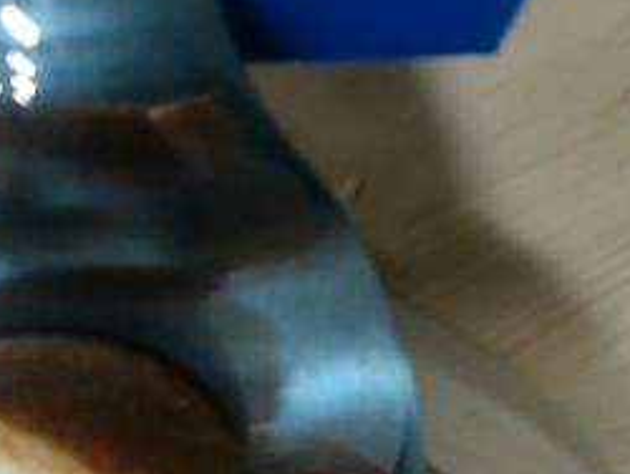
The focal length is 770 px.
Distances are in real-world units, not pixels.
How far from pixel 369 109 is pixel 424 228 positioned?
0.018 m

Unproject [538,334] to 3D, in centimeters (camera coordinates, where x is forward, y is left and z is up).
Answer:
(11.0, -3.2, -1.4)

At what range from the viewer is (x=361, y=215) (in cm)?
10.1

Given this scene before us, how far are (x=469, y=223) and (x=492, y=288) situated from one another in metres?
0.011

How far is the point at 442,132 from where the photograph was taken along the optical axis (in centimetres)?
9.5

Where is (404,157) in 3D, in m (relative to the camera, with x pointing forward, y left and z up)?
(0.097, -0.011, 0.010)

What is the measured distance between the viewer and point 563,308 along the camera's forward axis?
109mm

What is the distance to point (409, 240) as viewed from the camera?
0.337 feet

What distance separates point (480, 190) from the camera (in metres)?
0.099

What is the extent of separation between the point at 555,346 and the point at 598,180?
0.026 metres

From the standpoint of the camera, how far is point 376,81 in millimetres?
92

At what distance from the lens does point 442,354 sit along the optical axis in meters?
0.104

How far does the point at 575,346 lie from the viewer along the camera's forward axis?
0.112m

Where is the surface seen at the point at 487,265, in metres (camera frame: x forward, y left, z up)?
(0.105, -0.023, -0.004)

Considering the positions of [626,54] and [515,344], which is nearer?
[626,54]

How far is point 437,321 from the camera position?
0.108 metres
